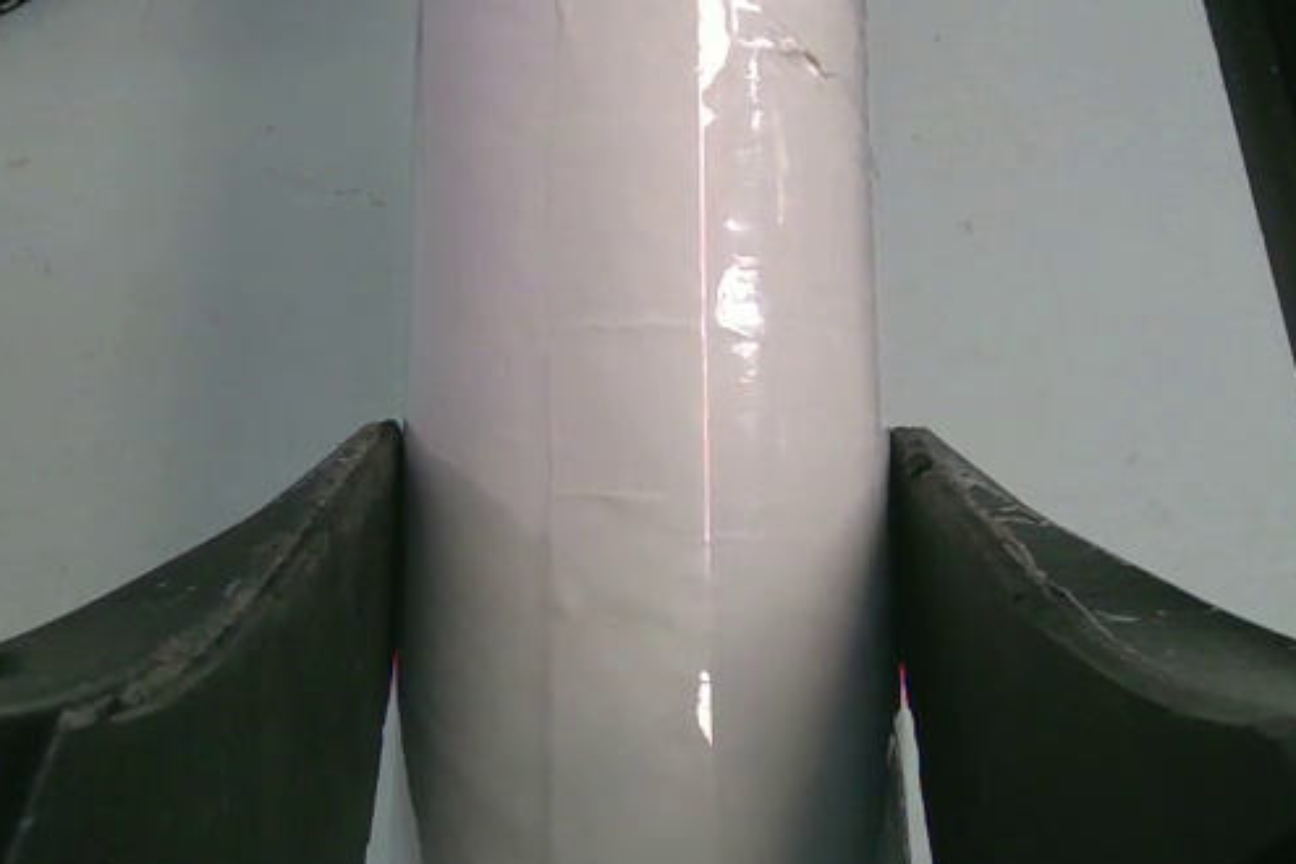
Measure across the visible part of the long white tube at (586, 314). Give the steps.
Actual size ≈ 5.3 cm
Opposite edges: (414, 314), (873, 314)
Size in the image = 873 - 414 = 459 px
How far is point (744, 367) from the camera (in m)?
0.119
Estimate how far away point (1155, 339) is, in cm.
33.1
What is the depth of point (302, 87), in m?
0.417
